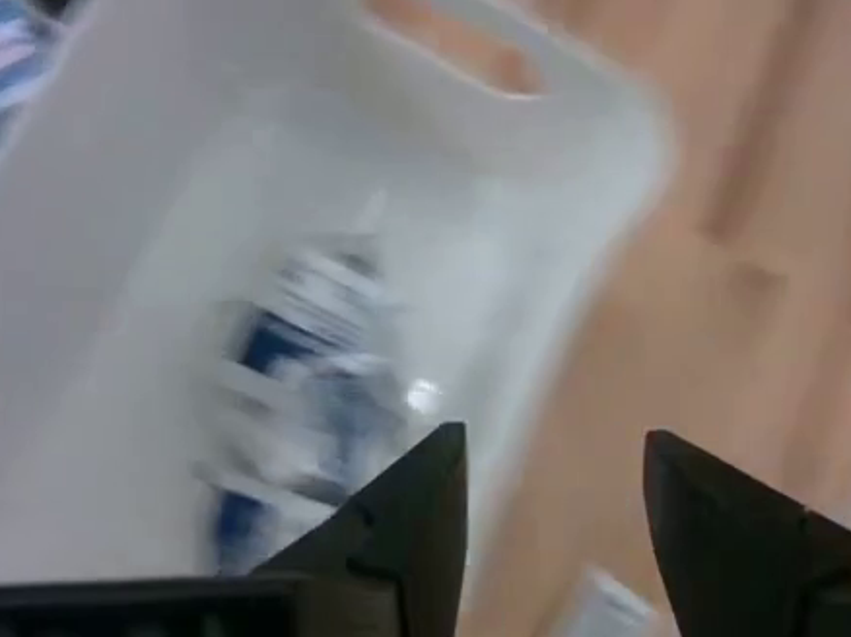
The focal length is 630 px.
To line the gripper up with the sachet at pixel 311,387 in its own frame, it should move 7 cm to the left and 2 cm down.
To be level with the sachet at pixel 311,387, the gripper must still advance 8 cm.
